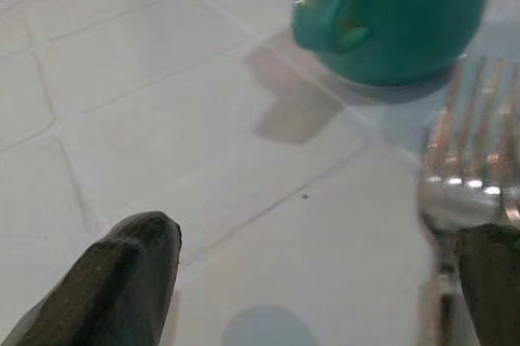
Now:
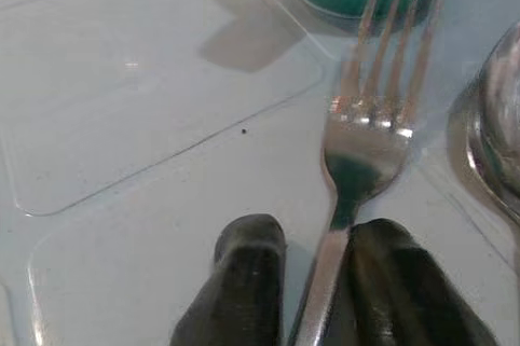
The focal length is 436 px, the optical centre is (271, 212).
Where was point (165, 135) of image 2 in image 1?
[237, 205]
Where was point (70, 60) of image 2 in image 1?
[146, 149]
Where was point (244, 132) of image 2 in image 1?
[305, 197]
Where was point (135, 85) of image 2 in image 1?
[204, 165]
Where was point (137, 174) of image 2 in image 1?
[218, 241]
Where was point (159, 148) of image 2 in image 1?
[233, 217]
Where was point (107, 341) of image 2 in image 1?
out of view
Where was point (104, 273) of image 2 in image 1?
[203, 329]
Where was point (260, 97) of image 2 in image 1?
[313, 165]
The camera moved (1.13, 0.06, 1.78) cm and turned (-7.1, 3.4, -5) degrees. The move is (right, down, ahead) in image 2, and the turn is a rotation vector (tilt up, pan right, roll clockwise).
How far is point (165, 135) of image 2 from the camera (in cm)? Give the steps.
Match in image 1: (237, 205)
Lens distortion: small
Without the rotation = (237, 205) rotated by (7.1, -3.4, 5) degrees = (213, 146)
Shift in x = 213 − 165 = 48 px
Pixels from centre = 213 − 271 = -58 px
Depth = (focal length × move right − pixels from centre × move ahead) / shift = (436 × 1.13 − (-58) × 1.78) / 48 = (492.68 − (-103.24)) / 48 = 595.92 / 48 = 12.4 cm
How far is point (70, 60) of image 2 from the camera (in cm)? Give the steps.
Match in image 1: (146, 149)
Lens distortion: small
Without the rotation = (146, 149) rotated by (7.1, -3.4, 5) degrees = (122, 78)
Shift in x = 122 − 70 = 52 px
Pixels from centre = 122 − 271 = -149 px
Depth = (focal length × move right − pixels from centre × move ahead) / shift = (436 × 1.13 − (-149) × 1.78) / 52 = (492.68 − (-265.22)) / 52 = 757.9 / 52 = 14.6 cm
